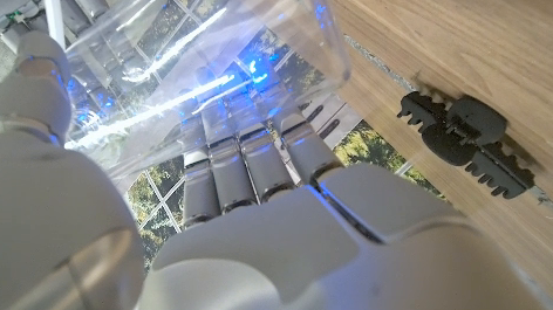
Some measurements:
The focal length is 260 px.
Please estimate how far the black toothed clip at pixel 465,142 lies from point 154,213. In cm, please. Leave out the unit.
68.1
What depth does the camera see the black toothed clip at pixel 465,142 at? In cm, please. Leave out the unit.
23.8
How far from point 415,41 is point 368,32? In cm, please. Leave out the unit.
5.9
